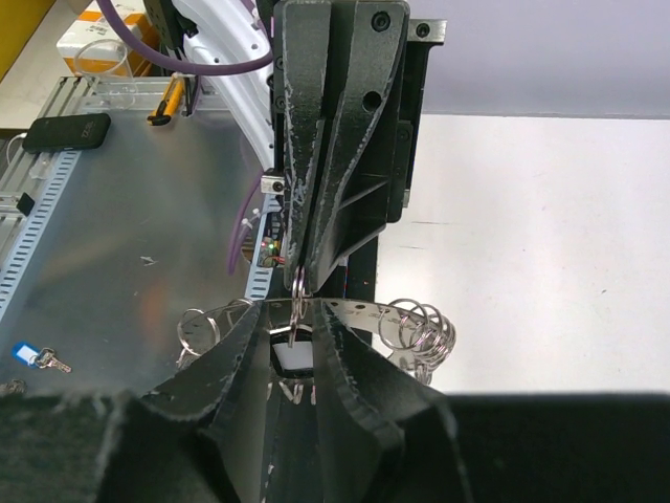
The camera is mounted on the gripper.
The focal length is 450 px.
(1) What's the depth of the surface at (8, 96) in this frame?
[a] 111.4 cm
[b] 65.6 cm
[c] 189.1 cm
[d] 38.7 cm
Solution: c
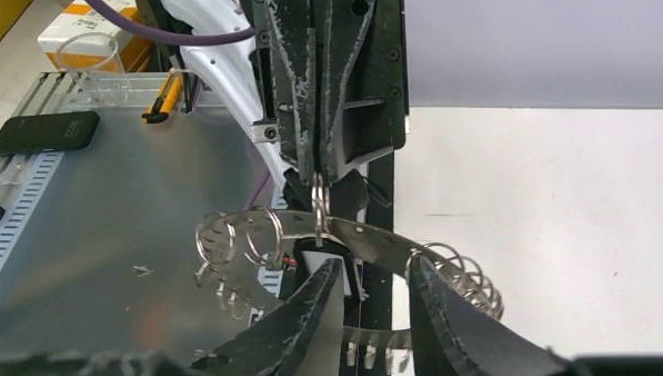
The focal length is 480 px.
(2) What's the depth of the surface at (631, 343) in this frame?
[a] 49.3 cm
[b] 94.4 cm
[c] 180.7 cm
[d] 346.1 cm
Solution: a
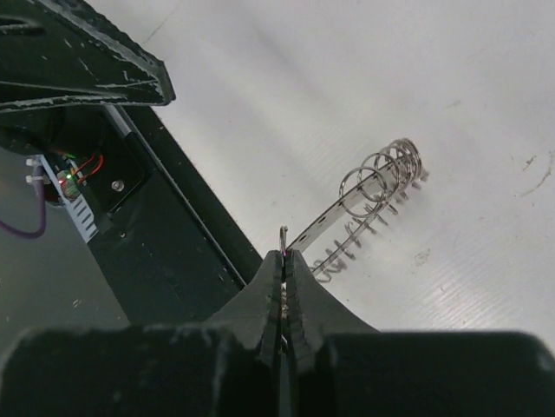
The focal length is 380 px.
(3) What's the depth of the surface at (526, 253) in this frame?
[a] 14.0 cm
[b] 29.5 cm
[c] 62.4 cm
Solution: b
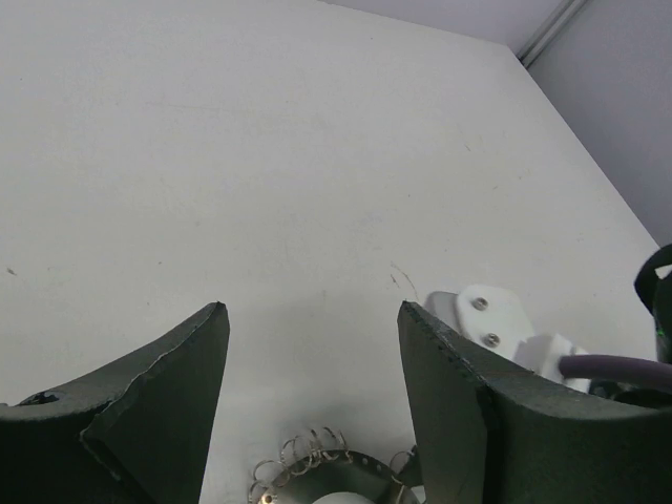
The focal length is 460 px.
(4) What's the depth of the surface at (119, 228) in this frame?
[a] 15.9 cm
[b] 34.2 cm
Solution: b
